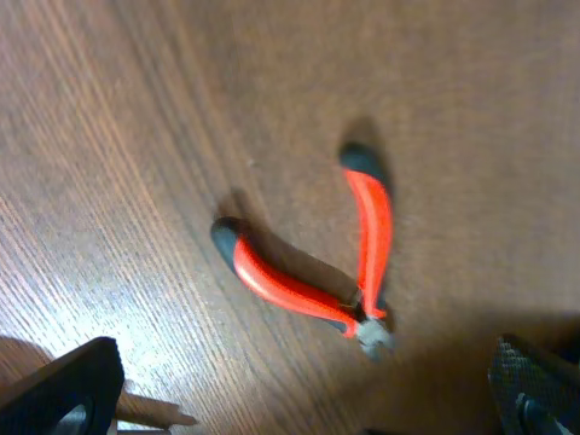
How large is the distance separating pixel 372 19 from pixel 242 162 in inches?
2.80

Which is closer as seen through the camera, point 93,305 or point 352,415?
point 93,305

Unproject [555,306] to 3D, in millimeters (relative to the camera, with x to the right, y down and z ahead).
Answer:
(156, 52, 221)

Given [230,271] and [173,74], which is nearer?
[173,74]

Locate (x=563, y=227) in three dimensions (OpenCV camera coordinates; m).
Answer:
(0.145, 0.005, 0.199)

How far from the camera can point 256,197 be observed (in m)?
0.16

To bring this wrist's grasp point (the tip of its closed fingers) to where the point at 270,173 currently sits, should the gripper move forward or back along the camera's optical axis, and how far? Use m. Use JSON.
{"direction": "forward", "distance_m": 0.060}

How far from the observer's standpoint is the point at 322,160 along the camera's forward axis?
157 millimetres

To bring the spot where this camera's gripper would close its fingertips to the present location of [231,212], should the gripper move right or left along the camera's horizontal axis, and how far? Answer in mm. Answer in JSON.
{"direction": "left", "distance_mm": 27}

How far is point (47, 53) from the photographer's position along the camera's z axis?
0.414 feet

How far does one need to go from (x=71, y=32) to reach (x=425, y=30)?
0.12 m

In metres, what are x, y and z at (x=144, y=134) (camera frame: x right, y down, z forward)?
(-0.051, -0.029, 0.141)

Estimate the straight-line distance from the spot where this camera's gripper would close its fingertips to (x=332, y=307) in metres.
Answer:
0.08

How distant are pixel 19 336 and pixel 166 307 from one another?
56mm

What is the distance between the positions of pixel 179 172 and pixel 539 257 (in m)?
0.19

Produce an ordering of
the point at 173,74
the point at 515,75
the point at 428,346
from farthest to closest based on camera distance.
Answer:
the point at 428,346, the point at 515,75, the point at 173,74

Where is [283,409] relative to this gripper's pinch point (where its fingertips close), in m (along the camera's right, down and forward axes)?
(-0.007, 0.066, 0.110)

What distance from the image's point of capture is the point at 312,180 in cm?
16.0

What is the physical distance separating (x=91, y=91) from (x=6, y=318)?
0.10 m

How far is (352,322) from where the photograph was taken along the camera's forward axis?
176mm

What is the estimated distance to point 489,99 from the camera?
16.2 centimetres

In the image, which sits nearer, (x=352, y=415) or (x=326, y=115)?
(x=326, y=115)

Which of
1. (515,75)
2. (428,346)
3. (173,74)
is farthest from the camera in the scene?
(428,346)

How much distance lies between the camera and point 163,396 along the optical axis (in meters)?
0.19

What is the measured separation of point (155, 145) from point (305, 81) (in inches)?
2.33

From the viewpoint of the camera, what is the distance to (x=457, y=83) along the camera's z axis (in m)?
0.16

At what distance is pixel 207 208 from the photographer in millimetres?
155
